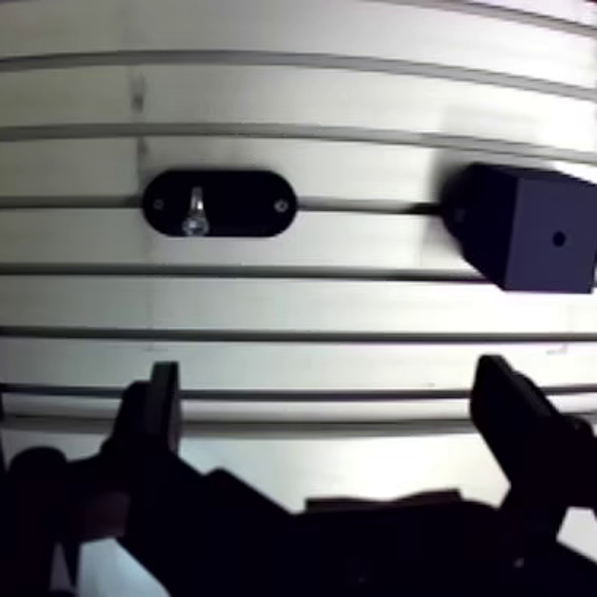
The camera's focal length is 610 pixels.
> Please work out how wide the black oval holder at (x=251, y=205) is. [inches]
1.8 inches.
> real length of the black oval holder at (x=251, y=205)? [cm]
10.7 centimeters.
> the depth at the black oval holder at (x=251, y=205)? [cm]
40.1 centimeters.
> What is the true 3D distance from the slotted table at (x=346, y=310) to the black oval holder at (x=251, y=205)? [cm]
10.9 centimeters.
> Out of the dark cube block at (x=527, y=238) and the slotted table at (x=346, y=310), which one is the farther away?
The slotted table.
